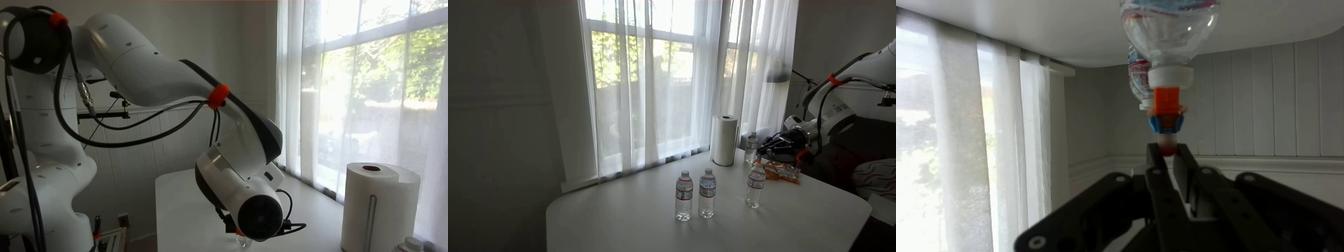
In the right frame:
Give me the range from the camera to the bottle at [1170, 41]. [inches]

6.0

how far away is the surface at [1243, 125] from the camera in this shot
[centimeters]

112.1

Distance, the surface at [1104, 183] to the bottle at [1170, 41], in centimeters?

9.2

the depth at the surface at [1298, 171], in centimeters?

105.1

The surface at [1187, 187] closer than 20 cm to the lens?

Yes

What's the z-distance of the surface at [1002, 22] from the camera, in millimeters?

546

